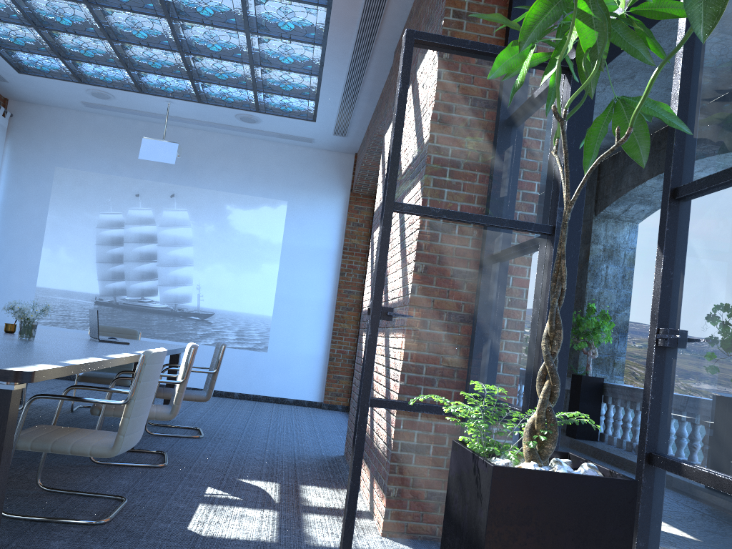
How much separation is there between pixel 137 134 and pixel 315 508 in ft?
24.3

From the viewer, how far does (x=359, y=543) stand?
2.62 meters

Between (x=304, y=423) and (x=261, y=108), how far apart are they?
4.19 meters

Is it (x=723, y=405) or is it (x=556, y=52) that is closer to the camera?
(x=723, y=405)

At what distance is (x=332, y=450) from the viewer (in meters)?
6.24

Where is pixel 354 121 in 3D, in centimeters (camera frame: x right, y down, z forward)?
(-15, -238, 848)

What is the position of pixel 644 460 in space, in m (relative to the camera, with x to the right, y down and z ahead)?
(0.86, 0.49, 1.95)

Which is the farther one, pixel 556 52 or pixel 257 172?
pixel 257 172

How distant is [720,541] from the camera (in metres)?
1.64

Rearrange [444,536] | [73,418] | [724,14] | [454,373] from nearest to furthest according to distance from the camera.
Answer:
[444,536] → [724,14] → [454,373] → [73,418]

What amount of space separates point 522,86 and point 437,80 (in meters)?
0.39

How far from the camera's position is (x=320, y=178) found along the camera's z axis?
9912 mm

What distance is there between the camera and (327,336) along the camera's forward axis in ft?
32.2

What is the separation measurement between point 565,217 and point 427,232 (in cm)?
121

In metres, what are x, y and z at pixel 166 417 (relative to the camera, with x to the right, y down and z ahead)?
(-1.47, 0.86, 4.66)

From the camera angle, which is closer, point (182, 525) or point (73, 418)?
point (182, 525)

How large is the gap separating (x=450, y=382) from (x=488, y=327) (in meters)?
0.29

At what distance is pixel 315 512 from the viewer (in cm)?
400

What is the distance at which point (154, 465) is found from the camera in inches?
182

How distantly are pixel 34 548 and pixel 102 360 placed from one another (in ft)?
3.66

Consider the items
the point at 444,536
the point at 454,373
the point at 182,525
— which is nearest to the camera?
the point at 444,536

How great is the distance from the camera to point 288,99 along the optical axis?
8.00 m

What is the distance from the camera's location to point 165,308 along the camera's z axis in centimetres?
952
